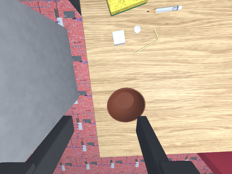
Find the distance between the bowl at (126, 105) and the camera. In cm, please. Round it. Approx. 34 centimetres
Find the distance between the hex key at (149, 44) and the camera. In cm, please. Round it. Approx. 28 centimetres
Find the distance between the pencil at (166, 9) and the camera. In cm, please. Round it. Approx. 25 centimetres
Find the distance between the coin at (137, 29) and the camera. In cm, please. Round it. Approx. 27 centimetres
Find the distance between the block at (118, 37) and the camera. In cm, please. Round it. Approx. 25 centimetres
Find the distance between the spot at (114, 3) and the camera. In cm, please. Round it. Approx. 23 centimetres
